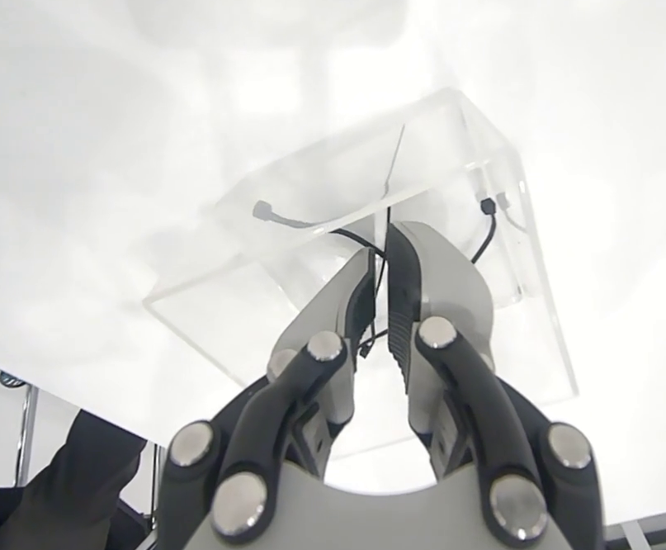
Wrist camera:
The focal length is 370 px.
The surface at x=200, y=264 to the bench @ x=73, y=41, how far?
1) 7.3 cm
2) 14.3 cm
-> 1) 7.3 cm
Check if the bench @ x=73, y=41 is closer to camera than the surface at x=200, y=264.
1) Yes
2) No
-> 1) Yes
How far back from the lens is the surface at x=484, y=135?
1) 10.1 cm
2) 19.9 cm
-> 1) 10.1 cm
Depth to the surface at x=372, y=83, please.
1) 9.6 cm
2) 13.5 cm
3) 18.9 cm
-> 1) 9.6 cm
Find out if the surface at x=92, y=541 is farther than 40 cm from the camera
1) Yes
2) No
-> 1) Yes
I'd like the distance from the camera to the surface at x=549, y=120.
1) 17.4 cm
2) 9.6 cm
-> 2) 9.6 cm
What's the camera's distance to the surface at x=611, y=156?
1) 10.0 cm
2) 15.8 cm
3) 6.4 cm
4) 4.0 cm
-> 1) 10.0 cm
